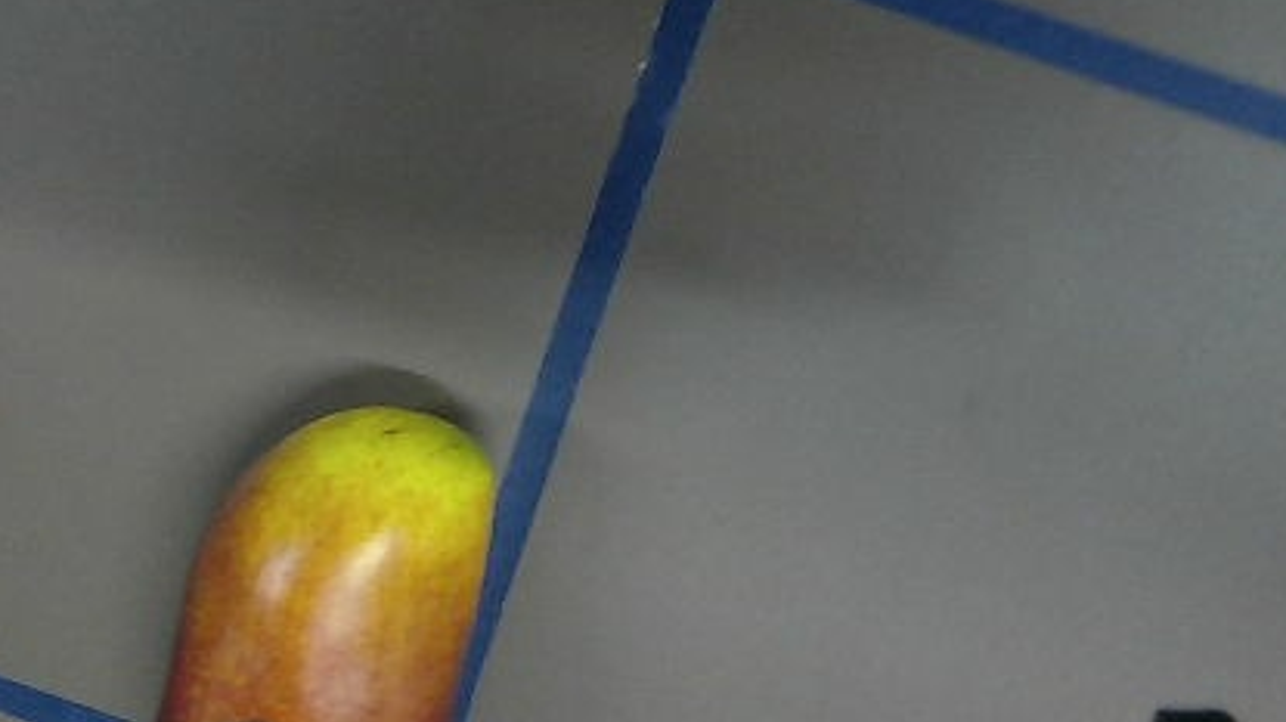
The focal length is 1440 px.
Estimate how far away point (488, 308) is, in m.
0.30
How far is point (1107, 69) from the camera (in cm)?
27.9
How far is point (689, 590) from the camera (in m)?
0.31
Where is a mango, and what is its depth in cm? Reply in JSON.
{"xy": [330, 599], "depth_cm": 29.0}
